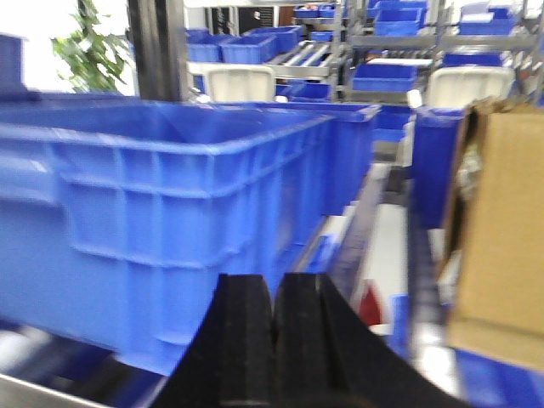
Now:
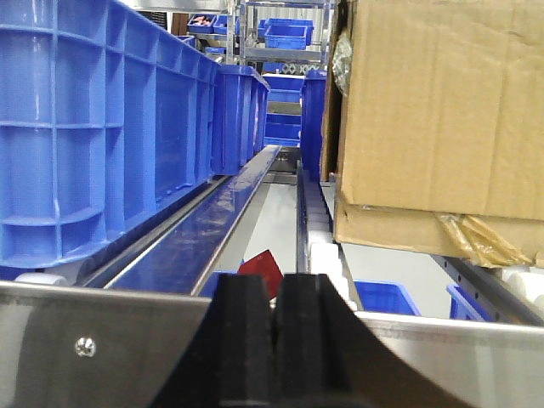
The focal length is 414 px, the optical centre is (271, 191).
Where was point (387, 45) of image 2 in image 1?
[521, 165]
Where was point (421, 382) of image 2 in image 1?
on the gripper
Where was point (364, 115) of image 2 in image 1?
[490, 232]
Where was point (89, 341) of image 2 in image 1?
out of view
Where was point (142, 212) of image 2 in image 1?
hidden
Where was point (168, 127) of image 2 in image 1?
[287, 202]
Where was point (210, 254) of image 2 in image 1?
hidden
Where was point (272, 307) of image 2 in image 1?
on the gripper
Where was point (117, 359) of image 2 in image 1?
out of view
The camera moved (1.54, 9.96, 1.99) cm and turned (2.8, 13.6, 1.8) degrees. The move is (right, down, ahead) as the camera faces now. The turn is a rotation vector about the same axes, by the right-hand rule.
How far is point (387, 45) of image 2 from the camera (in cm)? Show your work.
Same point in image 1: (521, 165)
Lens distortion: small
Without the rotation = (521, 165) rotated by (-2.8, -13.6, -1.8) degrees = (401, 181)
Parallax in y = 181 − 45 = 136 px
Pixels from centre = 181 − 191 = -10 px
Depth = (focal length × move down − pixels from centre × move ahead) / parallax = (414 × 9.96 − (-10) × 1.99) / 136 = (4123.44 − (-19.9)) / 136 = 4143.34 / 136 = 30.5 cm
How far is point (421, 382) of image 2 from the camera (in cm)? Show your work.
Same point in image 1: it moves with the camera, so can't triangulate
Depth by eye ≈ 7.0 cm
